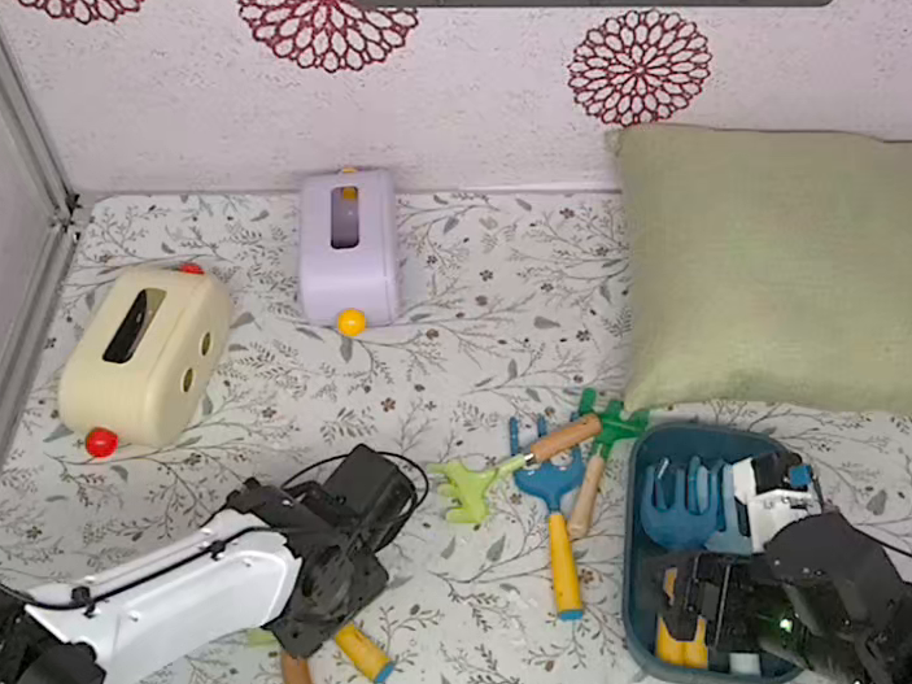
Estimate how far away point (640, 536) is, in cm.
92.2
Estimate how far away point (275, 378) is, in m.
1.069
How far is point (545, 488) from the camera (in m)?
0.971
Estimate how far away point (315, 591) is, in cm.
64.8
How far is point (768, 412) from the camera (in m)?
1.041
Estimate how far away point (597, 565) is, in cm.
92.6
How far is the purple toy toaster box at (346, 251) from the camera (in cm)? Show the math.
Edge pixels: (297, 251), (396, 251)
True size ~ 11.0 cm
Size in pixels = 396 - 297 = 99 px
Focal length ~ 970 px
Distance from the camera = focal length * true size / size in pixels = 970 * 11.0 / 99 = 107.8 cm
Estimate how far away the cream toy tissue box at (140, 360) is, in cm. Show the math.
Edge pixels: (64, 347), (216, 372)
True size ~ 15.2 cm
Size in pixels = sqrt((216 - 64)**2 + (372 - 347)**2) = 154 px
Distance from the camera = focal length * true size / size in pixels = 970 * 15.2 / 154 = 95.7 cm
